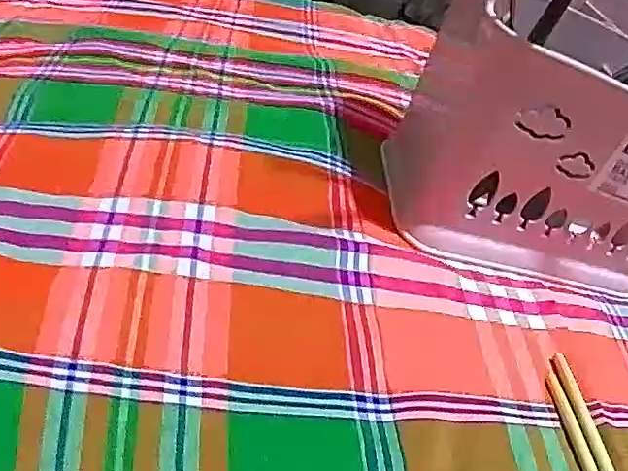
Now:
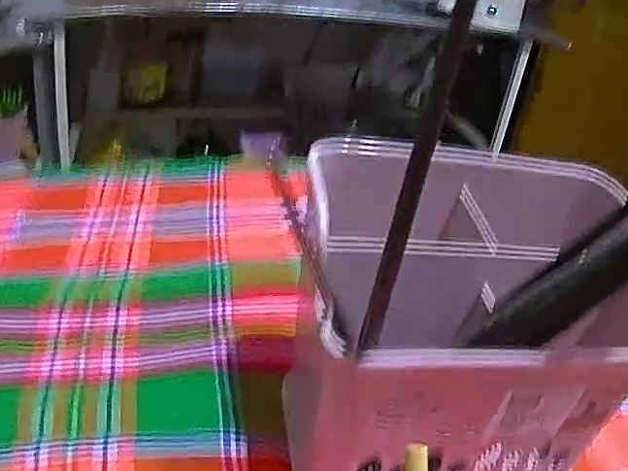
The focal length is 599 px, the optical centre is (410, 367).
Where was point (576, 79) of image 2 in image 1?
hidden
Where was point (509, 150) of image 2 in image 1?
hidden
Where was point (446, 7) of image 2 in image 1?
out of view
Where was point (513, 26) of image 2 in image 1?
out of view
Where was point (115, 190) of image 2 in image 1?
out of view
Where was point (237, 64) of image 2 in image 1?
out of view
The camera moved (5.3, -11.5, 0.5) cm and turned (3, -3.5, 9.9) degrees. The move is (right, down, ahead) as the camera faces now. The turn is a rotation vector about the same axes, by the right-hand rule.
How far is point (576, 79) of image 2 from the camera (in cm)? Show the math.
Match in image 1: hidden, so can't triangulate
Estimated depth ≈ 140.7 cm
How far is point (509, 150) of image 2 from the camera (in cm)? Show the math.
Match in image 1: hidden, so can't triangulate
Estimated depth ≈ 153.1 cm
